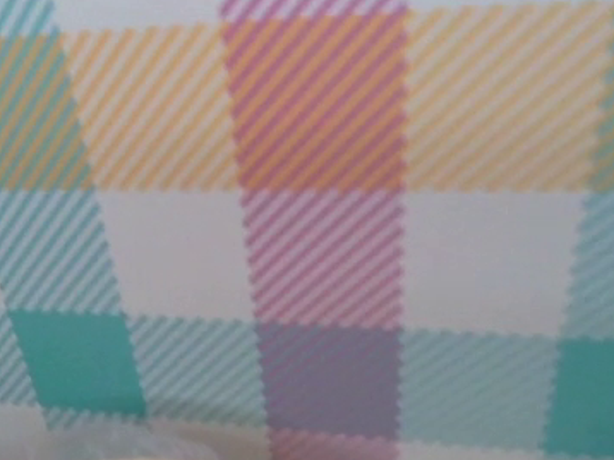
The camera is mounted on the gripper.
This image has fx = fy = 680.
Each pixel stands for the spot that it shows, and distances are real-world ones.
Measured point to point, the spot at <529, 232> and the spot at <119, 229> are 229 mm apart.
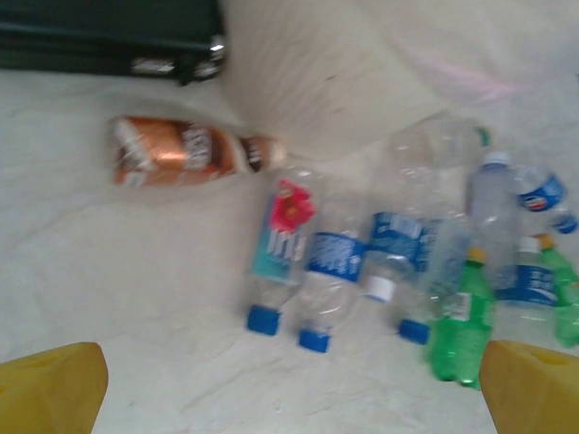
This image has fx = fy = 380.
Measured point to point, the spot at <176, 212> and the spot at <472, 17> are 282 mm apart.
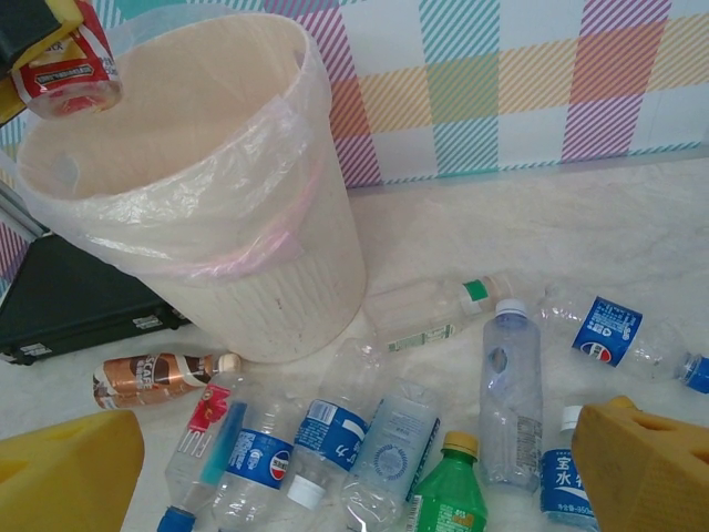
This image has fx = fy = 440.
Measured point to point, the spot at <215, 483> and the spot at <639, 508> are 422 mm apart.
